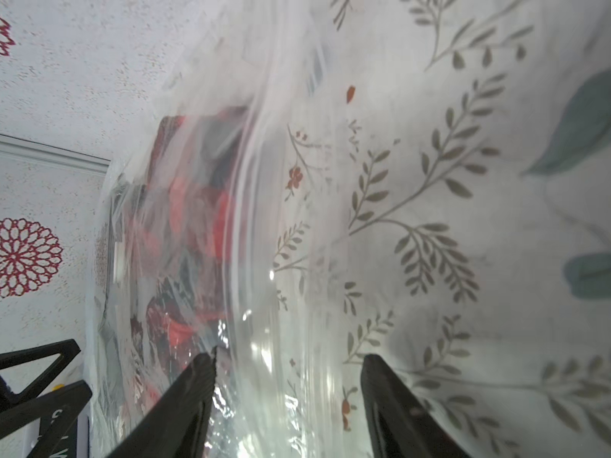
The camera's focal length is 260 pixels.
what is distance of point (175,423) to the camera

2.6 in

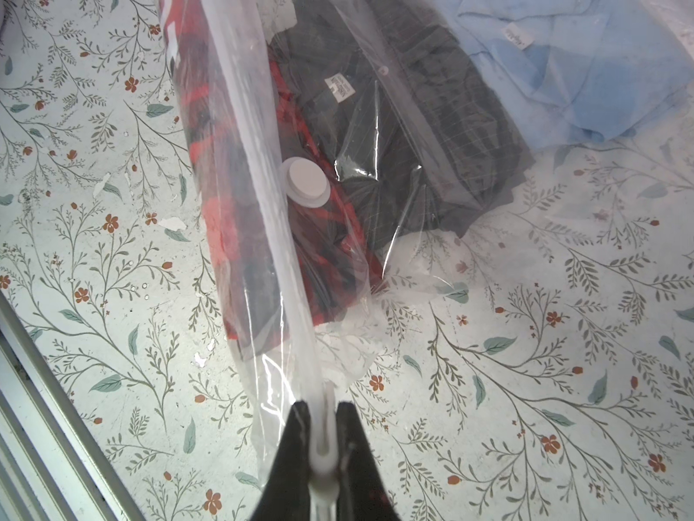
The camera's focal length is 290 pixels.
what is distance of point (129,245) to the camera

11.9 in

